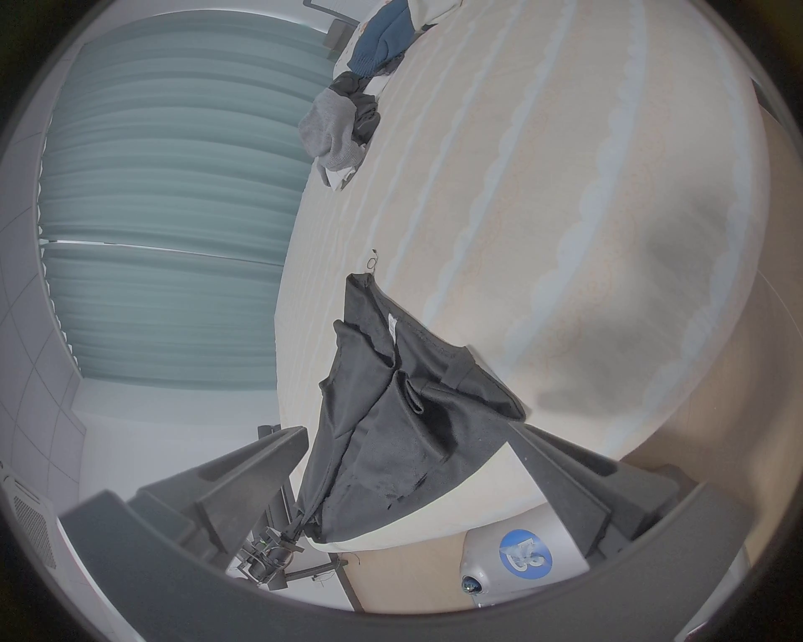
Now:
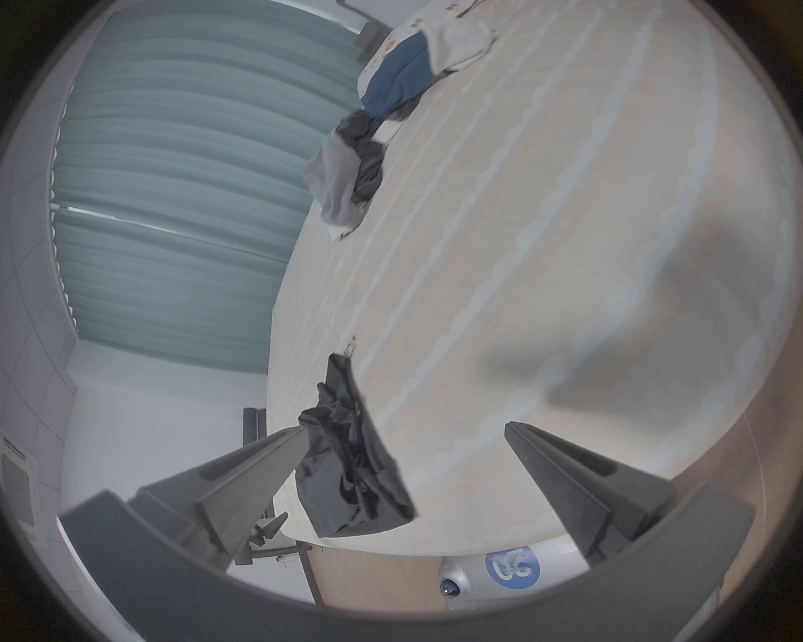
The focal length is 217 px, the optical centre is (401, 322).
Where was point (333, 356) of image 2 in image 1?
[351, 277]
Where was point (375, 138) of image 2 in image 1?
[366, 92]
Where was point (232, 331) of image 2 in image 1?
[237, 347]
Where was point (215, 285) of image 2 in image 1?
[214, 300]
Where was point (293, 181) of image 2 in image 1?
[281, 182]
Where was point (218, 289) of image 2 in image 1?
[218, 303]
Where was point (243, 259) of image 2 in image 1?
[240, 269]
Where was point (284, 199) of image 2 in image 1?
[274, 201]
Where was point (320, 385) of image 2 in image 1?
[339, 324]
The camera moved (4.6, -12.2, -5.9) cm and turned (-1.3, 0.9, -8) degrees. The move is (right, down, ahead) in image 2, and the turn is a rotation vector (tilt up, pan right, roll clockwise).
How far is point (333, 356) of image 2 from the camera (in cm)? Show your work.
Same point in image 1: (351, 277)
Lens distortion: small
With the camera's turn undone = (351, 277) rotated by (1.3, -0.9, 8) degrees = (354, 265)
Parallax in y = 265 − 356 = -91 px
Pixels from centre = 265 − 322 = -57 px
Depth = (focal length × move down − pixels from centre × move ahead) / parallax = (217 × (-12.2) − (-57) × (-5.9)) / (-91) = (-2647.4 − 336.3) / (-91) = -2983.7 / (-91) = 32.8 cm
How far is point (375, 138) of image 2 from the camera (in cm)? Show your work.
Same point in image 1: (366, 92)
Lens distortion: too large to triangulate
Depth by eye ≈ 37.8 cm
